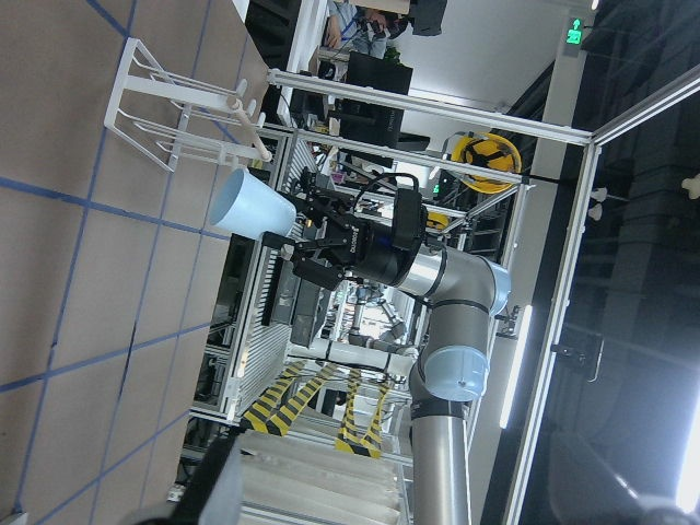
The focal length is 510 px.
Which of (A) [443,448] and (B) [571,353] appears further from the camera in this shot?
(B) [571,353]

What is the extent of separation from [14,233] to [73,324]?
20.0 cm

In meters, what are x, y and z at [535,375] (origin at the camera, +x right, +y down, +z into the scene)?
(0.489, 0.299, 1.362)

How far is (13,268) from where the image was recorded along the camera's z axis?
576 millimetres

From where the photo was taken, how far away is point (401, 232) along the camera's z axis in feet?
1.906

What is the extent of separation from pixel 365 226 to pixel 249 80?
79.5cm

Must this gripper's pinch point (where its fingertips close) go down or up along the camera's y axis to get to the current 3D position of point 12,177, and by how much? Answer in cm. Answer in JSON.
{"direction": "up", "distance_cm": 15.1}

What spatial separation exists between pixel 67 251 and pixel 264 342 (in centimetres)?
166.1

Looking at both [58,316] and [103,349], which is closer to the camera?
[58,316]

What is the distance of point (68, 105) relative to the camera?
60.7 centimetres

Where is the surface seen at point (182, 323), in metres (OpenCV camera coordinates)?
(-0.393, 0.135, 1.166)

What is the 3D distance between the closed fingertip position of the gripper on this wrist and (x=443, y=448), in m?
0.542

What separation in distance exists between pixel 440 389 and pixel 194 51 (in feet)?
2.404

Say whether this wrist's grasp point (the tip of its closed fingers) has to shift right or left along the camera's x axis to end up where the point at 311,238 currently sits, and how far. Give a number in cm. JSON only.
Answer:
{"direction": "left", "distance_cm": 7.7}

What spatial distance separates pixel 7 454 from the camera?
0.635m

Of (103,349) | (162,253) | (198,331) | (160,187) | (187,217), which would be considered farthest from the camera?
(198,331)

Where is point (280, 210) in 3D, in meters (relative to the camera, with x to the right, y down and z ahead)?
(-0.086, -0.064, 0.601)

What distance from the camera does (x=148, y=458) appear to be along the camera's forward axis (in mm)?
1134

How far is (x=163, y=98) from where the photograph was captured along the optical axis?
2.752ft

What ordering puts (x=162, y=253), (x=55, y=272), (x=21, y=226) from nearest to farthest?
(x=21, y=226), (x=55, y=272), (x=162, y=253)

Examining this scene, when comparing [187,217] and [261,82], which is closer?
[187,217]

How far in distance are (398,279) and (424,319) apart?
0.129 meters

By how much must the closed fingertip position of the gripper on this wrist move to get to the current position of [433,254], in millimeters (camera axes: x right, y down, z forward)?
(88, -70, 470)

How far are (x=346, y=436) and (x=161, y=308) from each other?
1525 millimetres

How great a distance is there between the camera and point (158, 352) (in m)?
1.058

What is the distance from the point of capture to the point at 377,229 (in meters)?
0.628

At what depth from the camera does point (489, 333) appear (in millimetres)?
633
